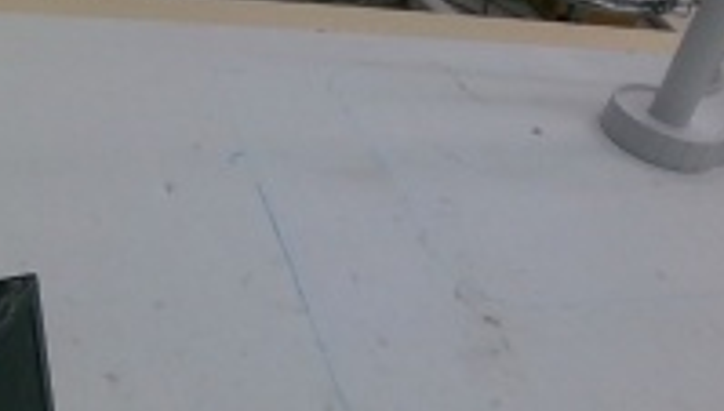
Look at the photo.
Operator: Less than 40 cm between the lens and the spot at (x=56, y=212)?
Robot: Yes
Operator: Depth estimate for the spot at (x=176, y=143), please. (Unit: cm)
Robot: 31 cm
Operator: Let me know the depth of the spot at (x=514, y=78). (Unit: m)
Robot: 0.42 m
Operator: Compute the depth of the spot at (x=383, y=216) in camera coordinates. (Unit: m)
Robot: 0.29 m
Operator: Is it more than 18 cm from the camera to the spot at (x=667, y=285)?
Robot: Yes
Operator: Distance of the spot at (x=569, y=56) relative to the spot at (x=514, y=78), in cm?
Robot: 6 cm
